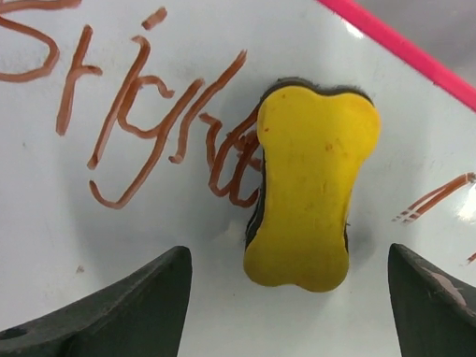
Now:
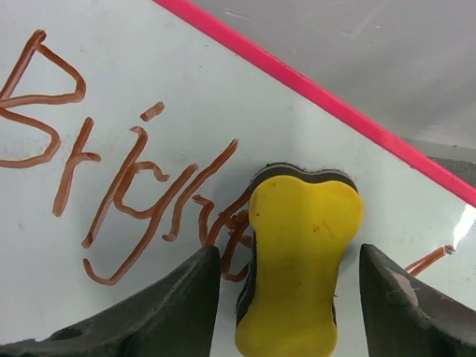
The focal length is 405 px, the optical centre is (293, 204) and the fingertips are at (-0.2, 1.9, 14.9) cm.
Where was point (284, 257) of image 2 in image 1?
[294, 177]
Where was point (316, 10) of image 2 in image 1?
out of view
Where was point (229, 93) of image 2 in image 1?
out of view
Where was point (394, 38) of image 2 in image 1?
out of view
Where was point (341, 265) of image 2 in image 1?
[354, 187]
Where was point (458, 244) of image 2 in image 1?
out of view
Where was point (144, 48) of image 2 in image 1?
out of view
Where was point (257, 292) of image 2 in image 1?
[266, 214]
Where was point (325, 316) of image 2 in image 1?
[337, 240]
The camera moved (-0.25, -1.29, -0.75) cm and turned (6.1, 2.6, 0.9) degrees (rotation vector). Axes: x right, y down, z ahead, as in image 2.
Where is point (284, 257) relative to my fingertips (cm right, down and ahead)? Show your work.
Same point in image 1: (294, 177)
Lens distortion: small
Corrected for the turn = (294, 177) rotated by (-6.1, -2.6, -0.9) degrees = (276, 220)
Parallax in y = 220 - 257 = -37 px
Pixels from centre = 220 - 204 = 16 px
Depth = (focal length · move down - pixels from centre · move ahead) / parallax = (405 · (-1.29) - 16 · (-0.75)) / (-37) = (-522.45 - (-12)) / (-37) = -510.45 / (-37) = 13.8 cm
Right of the camera = (x - centre x) · depth / focal length = (284 - 293) · 13.8 / 405 = -0.3 cm
Down from the camera = (y - centre y) · depth / focal length = (257 - 204) · 13.8 / 405 = 1.8 cm
Offset = (right, down, depth) - fingertips = (-0.3, 1.8, 13.8) - (-0.2, 1.9, 14.9) = (-0.1, -0.1, -1.1) cm
Would closing now pinch that exact spot? yes
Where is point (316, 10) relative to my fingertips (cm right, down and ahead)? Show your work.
Same point in image 1: out of view, so can't triangulate
Depth by eye ≈ 28.4 cm
Right of the camera = (x - centre x) · depth / focal length = (316 - 293) · 28.4 / 405 = 1.6 cm
Down from the camera = (y - centre y) · depth / focal length = (10 - 204) · 28.4 / 405 = -13.6 cm
Offset = (right, down, depth) - fingertips = (1.6, -13.6, 28.4) - (-0.2, 1.9, 14.9) = (1.8, -15.5, 13.5) cm
Would closing now pinch that exact spot? no
